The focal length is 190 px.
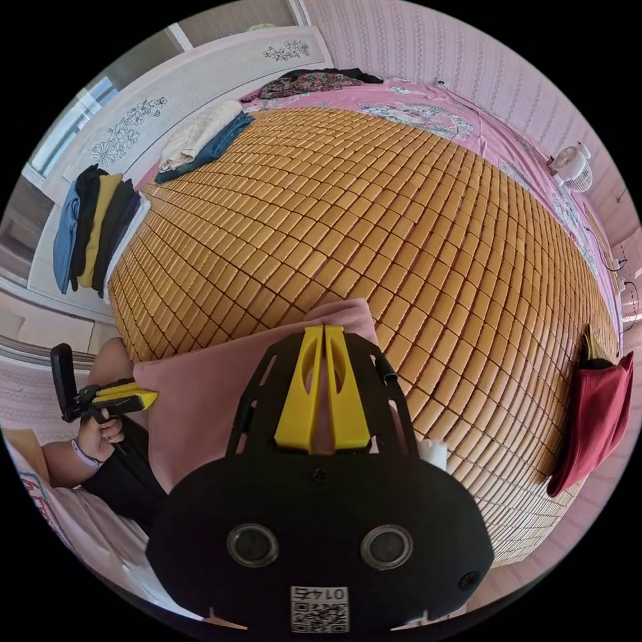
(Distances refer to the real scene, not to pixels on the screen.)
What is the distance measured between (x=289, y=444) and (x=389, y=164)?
1.329 ft

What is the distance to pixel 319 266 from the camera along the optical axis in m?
0.22

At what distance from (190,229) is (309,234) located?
235 mm

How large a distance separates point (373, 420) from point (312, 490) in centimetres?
3.4

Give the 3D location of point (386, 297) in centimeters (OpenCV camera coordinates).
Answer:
(7.2, -3.5, 20.6)

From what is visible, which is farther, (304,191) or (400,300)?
(304,191)

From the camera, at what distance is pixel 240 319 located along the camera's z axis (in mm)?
220

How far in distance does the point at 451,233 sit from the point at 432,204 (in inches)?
2.23

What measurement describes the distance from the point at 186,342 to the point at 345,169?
37.2 cm

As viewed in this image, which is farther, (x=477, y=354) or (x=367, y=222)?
(x=367, y=222)

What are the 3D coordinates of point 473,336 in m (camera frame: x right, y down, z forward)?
(0.180, 0.010, 0.182)

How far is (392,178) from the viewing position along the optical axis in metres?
0.24

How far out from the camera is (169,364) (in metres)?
0.22

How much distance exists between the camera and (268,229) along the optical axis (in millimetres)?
243

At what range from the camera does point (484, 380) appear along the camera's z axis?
0.554 ft

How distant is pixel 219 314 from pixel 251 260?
0.277 ft

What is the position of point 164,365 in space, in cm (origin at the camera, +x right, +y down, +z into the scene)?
(-23.3, 5.5, 21.7)

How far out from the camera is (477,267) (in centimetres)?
19.7

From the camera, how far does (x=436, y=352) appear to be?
186mm

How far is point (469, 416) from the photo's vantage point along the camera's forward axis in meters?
0.16

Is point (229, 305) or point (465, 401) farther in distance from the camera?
point (229, 305)
